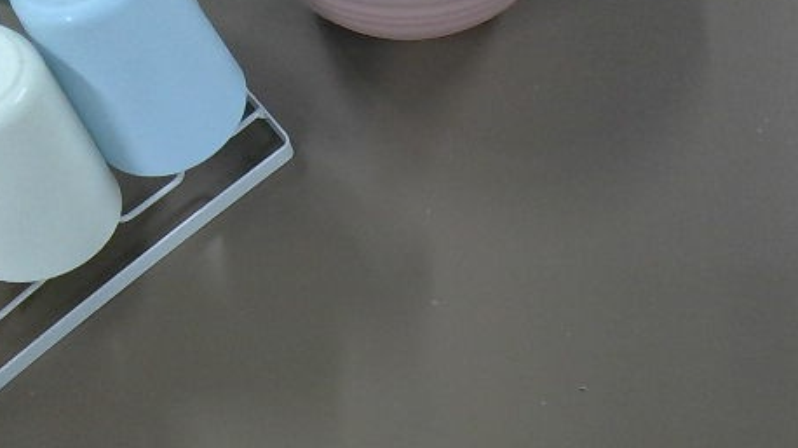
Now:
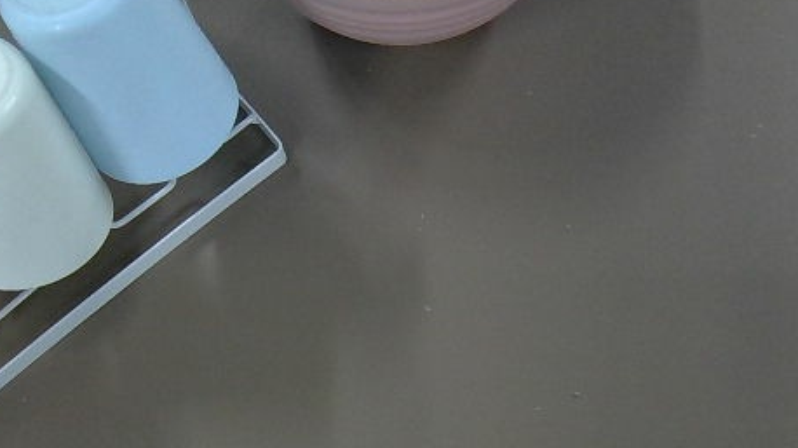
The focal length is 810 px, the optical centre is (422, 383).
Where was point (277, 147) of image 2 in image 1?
[284, 141]
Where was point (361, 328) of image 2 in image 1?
[368, 322]
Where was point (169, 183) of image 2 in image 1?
[178, 177]
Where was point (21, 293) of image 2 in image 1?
[30, 286]
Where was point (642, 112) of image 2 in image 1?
[648, 107]
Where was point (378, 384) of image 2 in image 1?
[385, 378]
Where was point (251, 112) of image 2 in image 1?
[258, 107]
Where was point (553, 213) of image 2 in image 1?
[559, 208]
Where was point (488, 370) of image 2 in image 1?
[495, 364]
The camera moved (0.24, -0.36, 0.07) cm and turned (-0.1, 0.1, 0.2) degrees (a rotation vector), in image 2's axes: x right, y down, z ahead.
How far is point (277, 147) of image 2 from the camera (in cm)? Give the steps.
Same point in image 1: (284, 141)
Lens distortion: small
Without the rotation = (284, 141) rotated by (0.1, -0.1, -0.2) degrees = (282, 140)
Parallax in y = 140 - 147 = -7 px, too small to triangulate
Depth ≈ 45.4 cm
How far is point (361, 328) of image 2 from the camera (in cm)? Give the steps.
Same point in image 1: (368, 322)
Lens distortion: small
Without the rotation = (368, 322) rotated by (0.1, -0.1, -0.2) degrees = (366, 321)
Parallax in y = 321 - 328 = -7 px, too small to triangulate
Depth ≈ 43.4 cm
